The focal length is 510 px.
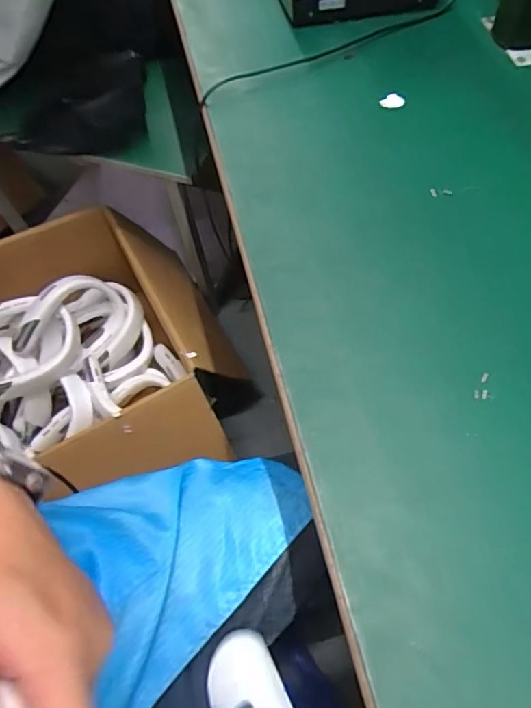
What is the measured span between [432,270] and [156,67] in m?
0.788

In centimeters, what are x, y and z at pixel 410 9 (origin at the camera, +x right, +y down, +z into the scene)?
(17.7, -41.7, 58.1)

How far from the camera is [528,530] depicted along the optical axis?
29.6 cm

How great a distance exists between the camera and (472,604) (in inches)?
11.14

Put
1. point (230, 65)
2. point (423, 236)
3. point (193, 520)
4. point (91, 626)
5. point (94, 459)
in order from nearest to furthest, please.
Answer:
point (91, 626), point (423, 236), point (193, 520), point (230, 65), point (94, 459)

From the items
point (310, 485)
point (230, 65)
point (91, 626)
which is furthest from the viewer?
point (230, 65)

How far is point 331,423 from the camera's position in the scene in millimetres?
348

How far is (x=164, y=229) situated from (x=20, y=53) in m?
0.510

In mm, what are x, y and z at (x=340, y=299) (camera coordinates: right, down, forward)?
(60, -43, 389)

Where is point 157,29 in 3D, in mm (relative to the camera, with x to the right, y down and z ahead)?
(-200, -620, 978)

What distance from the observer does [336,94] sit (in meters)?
0.519

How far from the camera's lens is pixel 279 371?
0.368 metres

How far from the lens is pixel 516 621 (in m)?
0.275

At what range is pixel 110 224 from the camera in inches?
42.39

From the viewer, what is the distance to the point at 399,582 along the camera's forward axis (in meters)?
0.293

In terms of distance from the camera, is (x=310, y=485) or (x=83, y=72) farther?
(x=83, y=72)

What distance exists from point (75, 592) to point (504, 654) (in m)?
0.228

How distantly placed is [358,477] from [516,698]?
0.143m

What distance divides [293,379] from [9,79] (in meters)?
0.837

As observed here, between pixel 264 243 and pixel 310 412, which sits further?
pixel 264 243

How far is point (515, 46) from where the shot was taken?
1.764 feet

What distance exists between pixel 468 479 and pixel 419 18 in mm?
566
